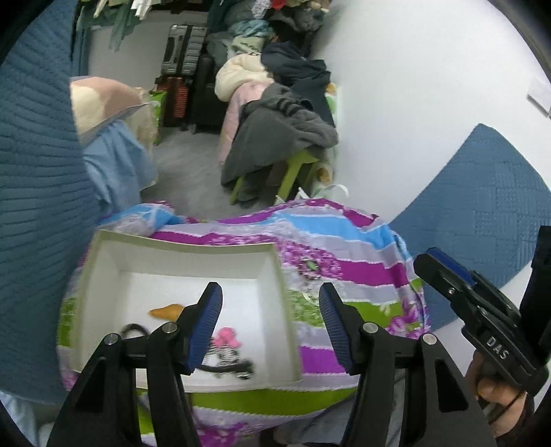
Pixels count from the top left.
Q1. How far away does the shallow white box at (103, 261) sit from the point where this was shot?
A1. about 219 mm

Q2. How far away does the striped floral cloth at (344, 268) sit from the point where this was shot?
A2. about 454 mm

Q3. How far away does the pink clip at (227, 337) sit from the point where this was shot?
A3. about 276 mm

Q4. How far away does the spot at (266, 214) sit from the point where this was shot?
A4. about 639 mm

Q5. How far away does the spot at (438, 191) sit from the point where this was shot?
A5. about 431 mm

